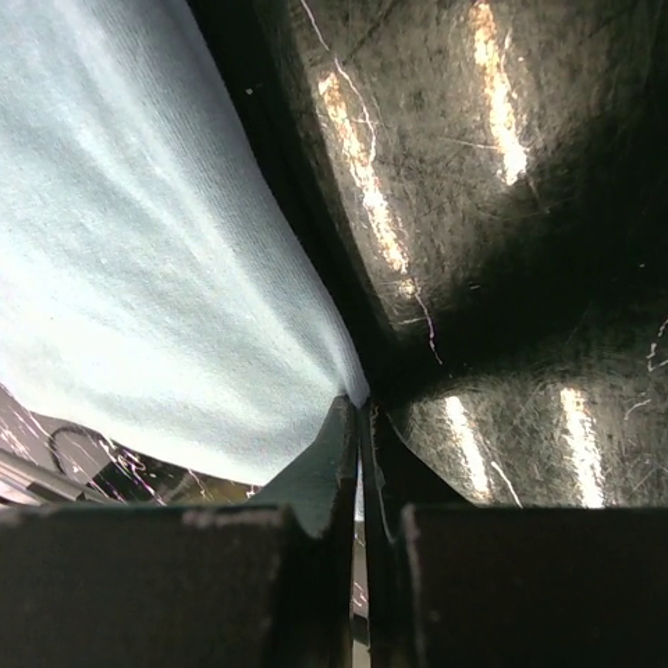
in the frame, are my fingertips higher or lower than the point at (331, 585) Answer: Higher
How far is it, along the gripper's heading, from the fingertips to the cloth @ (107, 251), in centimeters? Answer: Around 3.9 centimeters
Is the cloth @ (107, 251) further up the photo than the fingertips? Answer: Yes
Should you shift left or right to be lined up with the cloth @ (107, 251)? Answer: Left
